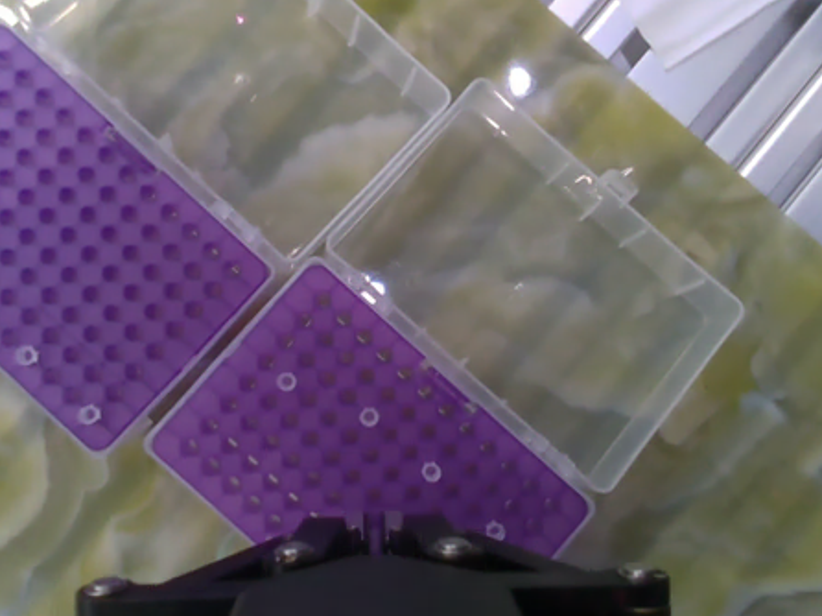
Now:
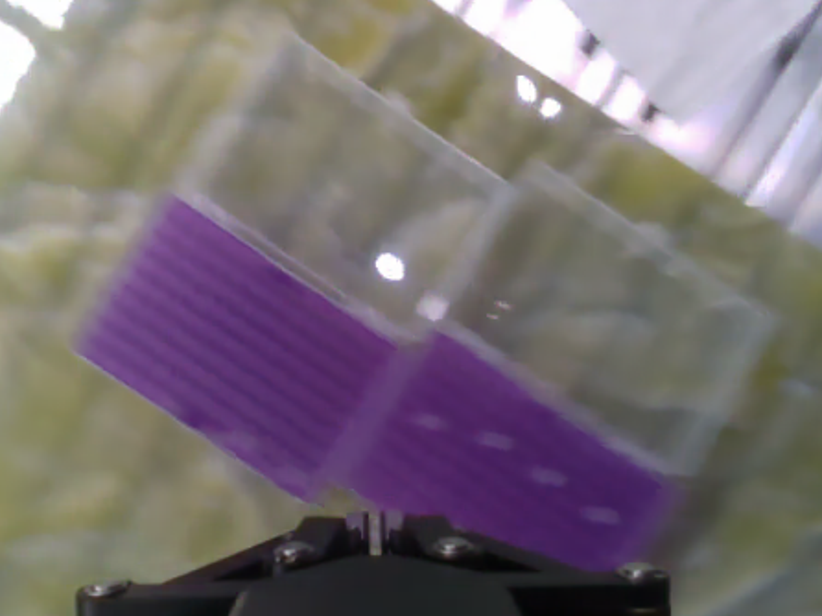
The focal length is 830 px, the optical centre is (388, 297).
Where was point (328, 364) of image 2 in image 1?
[176, 280]
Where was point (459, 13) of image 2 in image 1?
out of view
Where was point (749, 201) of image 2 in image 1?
[740, 172]
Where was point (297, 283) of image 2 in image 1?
[152, 169]
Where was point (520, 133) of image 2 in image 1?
[476, 47]
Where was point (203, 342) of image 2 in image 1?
[16, 226]
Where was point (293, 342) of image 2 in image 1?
[135, 244]
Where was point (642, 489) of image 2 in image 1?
[553, 500]
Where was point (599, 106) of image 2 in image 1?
[578, 29]
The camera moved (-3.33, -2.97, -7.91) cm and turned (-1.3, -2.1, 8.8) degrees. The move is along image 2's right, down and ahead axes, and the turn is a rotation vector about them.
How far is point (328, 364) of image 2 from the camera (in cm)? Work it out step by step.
Same point in image 1: (176, 280)
Lens distortion: small
Corrected for the turn = (176, 280) rotated by (1.3, 2.1, -8.8) degrees = (206, 292)
Shift in x = 206 - 328 = -122 px
Pixels from centre = 206 - 388 = -182 px
Depth = (focal length × move right - pixels from centre × move ahead) / shift = (830 × (-3.33) - (-182) × (-7.91)) / (-122) = (-2763.9 - 1439.62) / (-122) = -4203.52 / (-122) = 34.5 cm
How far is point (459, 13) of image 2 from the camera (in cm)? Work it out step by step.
Same point in image 1: out of view, so can't triangulate
Depth ≈ 38.9 cm
